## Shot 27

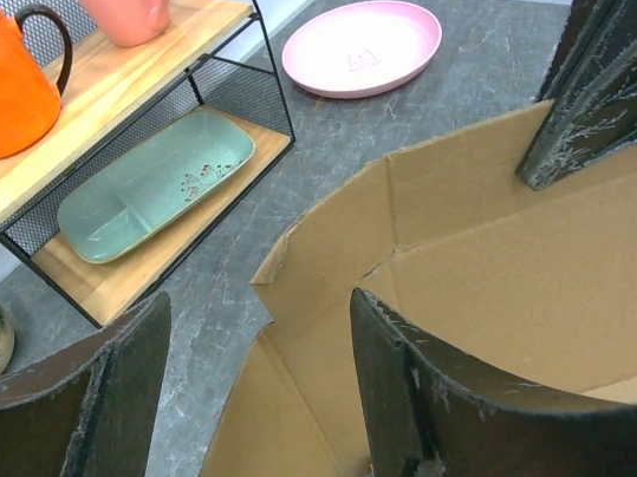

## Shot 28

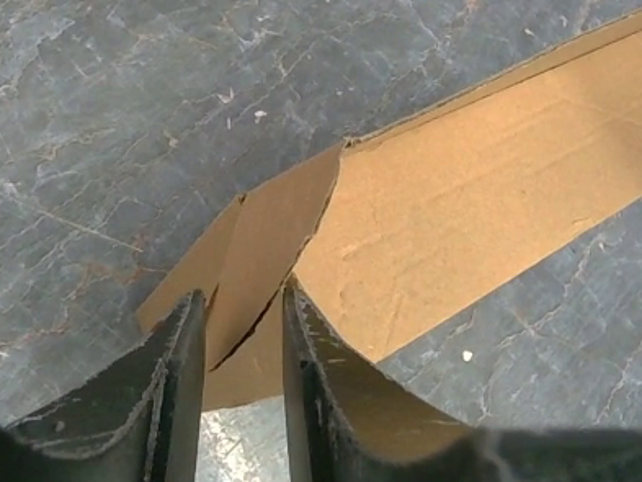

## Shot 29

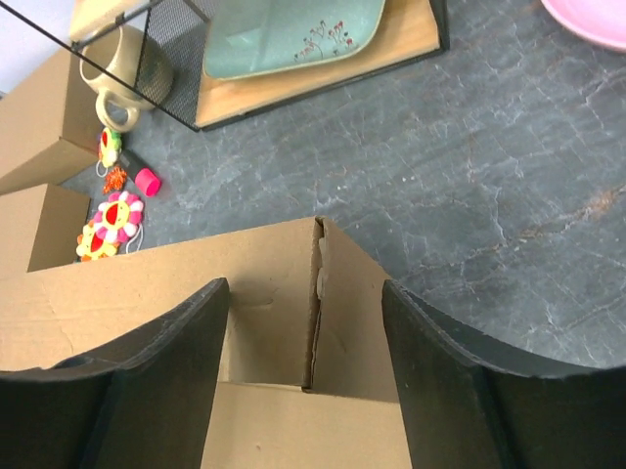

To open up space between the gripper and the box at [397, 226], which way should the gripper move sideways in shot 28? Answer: left
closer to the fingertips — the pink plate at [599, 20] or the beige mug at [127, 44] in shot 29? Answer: pink plate
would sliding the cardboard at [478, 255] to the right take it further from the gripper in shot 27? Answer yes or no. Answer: yes
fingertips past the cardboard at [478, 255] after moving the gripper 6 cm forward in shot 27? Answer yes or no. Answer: yes
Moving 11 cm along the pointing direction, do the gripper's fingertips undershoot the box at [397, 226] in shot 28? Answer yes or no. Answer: no
